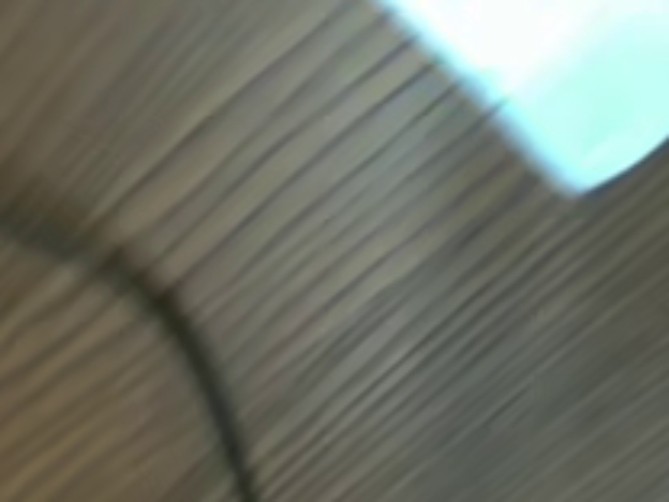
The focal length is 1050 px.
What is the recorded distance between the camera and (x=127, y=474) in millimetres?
312

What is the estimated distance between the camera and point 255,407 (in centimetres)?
29.8

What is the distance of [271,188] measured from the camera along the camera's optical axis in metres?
0.285

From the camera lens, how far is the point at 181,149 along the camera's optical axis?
289mm

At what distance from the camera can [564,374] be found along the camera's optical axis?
0.276 metres

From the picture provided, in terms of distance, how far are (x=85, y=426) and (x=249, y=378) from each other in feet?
0.183

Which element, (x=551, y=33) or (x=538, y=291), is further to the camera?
(x=538, y=291)

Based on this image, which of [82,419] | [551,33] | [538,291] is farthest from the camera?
[82,419]

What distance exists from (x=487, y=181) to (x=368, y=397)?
68 mm

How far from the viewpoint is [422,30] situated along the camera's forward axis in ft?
0.802

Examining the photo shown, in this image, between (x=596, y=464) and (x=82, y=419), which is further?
(x=82, y=419)

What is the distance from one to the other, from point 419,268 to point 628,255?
54 mm

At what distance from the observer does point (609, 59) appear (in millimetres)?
234

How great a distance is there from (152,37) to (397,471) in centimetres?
13.8

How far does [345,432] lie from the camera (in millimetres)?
293

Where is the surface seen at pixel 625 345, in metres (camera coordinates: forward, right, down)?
(0.271, 0.075, 0.025)

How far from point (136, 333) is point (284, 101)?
81 millimetres

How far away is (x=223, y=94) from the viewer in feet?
0.929

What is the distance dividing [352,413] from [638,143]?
10.9 centimetres

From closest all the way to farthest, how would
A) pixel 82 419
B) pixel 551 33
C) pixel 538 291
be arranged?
pixel 551 33 → pixel 538 291 → pixel 82 419

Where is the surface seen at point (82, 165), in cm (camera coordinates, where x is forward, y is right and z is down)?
(29.7, -7.2, -2.4)

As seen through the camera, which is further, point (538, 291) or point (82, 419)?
point (82, 419)

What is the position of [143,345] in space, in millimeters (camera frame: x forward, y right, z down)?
(303, -56, 28)
